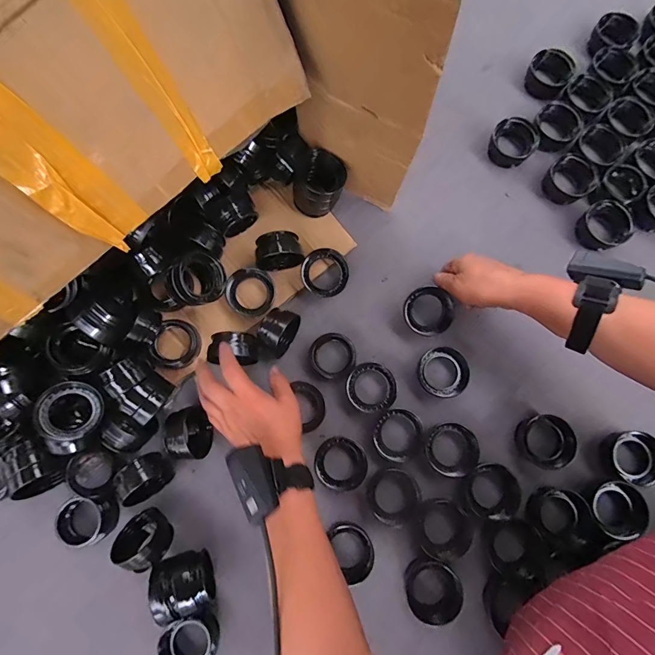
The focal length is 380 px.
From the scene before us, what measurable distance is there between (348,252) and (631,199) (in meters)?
0.436

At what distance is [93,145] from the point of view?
0.338 metres

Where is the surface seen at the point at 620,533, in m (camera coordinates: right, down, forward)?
(0.367, 0.258, 0.470)

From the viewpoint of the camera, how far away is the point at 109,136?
341 mm

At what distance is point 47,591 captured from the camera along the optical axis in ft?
2.272

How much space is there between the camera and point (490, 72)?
64.7cm

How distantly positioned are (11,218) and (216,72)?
0.230m

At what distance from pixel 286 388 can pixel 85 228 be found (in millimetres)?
268

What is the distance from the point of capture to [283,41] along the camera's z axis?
362 mm

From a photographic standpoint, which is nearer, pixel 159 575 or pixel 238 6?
pixel 238 6

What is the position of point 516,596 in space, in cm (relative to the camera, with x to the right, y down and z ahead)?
(23.9, 34.0, 47.5)

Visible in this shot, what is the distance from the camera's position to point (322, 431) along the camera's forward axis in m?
0.529

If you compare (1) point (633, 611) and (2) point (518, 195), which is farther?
(2) point (518, 195)

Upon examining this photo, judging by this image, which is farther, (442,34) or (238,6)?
(238,6)

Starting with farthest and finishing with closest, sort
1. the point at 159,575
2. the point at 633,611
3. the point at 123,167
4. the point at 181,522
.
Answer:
1. the point at 181,522
2. the point at 159,575
3. the point at 123,167
4. the point at 633,611

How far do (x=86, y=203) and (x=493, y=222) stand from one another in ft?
1.855

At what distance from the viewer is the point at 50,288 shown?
39.8 centimetres

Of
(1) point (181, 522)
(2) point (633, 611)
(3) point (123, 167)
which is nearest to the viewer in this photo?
(2) point (633, 611)

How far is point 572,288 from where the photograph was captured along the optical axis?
0.411m

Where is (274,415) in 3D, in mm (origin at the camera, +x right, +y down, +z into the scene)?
(-59, 99, 421)

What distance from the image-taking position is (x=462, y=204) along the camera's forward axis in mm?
613

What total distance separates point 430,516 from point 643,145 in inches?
25.59

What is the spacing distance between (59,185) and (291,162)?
1.021 feet
